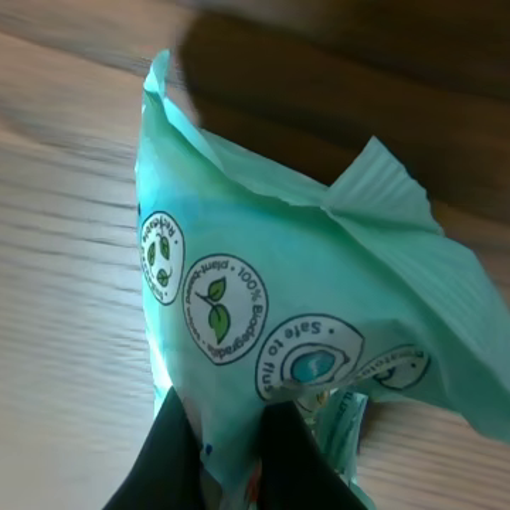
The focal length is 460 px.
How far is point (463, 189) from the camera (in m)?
0.09
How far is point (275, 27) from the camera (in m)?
0.08
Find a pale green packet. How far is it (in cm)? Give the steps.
Location: (313, 291)
Endpoints: (185, 401), (448, 239)
Apparent size = sqrt((448 - 185)^2 + (401 - 239)^2) = 309 px
Real size ≈ 5.1 cm
Distance from the camera = focal length * real size / apparent size = 460 * 5.1 / 309 = 7.6 cm
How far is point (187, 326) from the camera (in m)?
0.07
